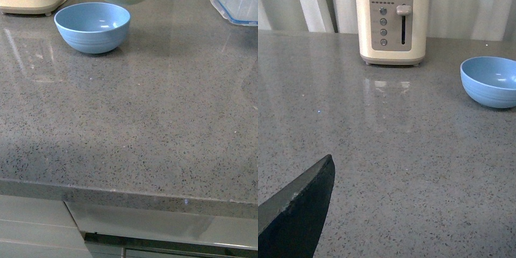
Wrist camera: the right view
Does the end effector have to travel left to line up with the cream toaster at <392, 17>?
yes
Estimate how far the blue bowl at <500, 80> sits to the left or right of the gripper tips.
162 mm to the right
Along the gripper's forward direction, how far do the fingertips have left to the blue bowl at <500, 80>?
372 mm
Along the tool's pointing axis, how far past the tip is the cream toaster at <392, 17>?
442 mm
